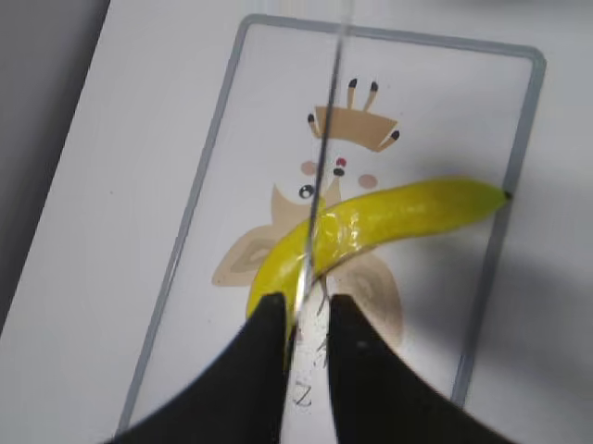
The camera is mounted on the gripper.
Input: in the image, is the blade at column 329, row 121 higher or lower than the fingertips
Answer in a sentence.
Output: In the image, the blade at column 329, row 121 appears higher than the fingertips.
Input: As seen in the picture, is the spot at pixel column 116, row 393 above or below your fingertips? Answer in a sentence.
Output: In the picture, the spot at pixel column 116, row 393 is below the fingertips.
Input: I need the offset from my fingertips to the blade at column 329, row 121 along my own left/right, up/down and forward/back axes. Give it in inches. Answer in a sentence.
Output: Go 0.7 in right, 0.7 in up and 8.9 in forward.
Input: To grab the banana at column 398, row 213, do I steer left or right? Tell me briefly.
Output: Easy: right.
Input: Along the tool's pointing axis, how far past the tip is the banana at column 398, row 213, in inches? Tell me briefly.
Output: Roughly 6.1 in.
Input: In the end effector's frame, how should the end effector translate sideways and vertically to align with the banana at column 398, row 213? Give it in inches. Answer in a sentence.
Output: The in-plane displacement from the gripper axis to the banana at column 398, row 213 amounts to 2.2 in right and 1.0 in down.
